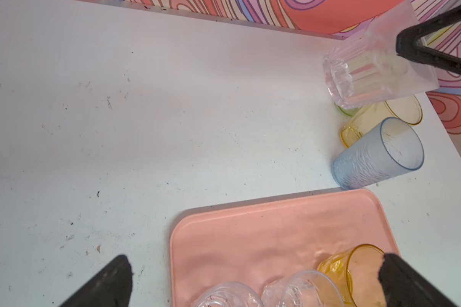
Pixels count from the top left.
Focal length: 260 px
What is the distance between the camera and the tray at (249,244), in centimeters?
37.6 cm
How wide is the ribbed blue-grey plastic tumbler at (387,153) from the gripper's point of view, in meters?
0.074 m
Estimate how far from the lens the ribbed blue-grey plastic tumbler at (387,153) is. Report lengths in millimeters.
371 mm
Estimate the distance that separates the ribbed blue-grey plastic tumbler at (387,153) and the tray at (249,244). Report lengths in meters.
0.234 m
